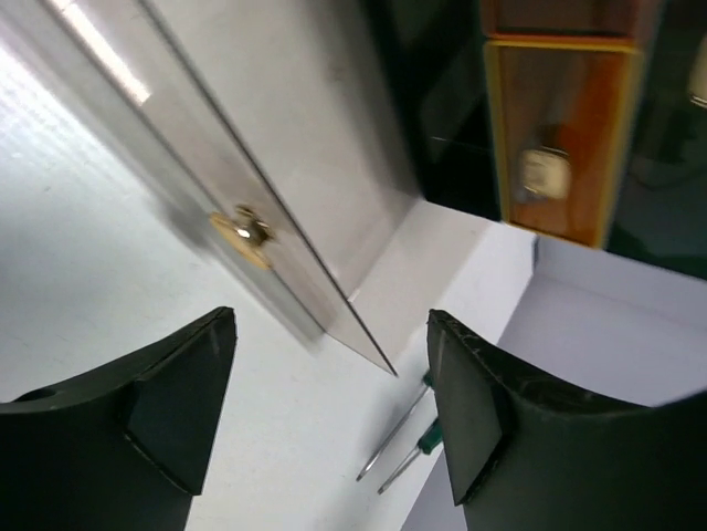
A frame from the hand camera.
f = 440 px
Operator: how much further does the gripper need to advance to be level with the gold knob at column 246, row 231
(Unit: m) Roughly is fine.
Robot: About 0.06 metres
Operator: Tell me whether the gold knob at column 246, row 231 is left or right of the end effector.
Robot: Left
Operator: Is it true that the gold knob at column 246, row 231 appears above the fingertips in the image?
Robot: Yes
